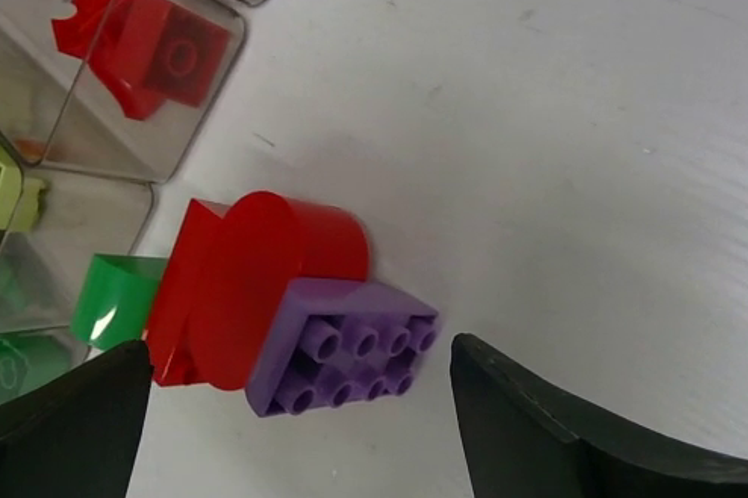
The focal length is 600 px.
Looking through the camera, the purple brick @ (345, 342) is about 6 inches away.
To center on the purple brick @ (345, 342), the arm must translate right.
